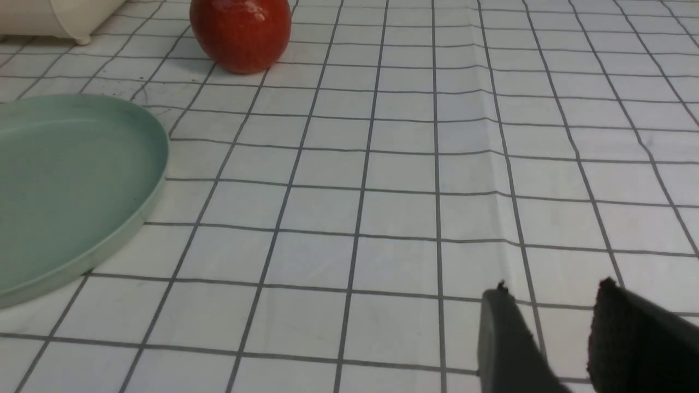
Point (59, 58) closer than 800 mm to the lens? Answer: yep
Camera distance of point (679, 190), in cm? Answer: It's roughly 30.8 cm from the lens.
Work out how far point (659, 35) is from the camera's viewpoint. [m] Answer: I'd estimate 0.460 m.
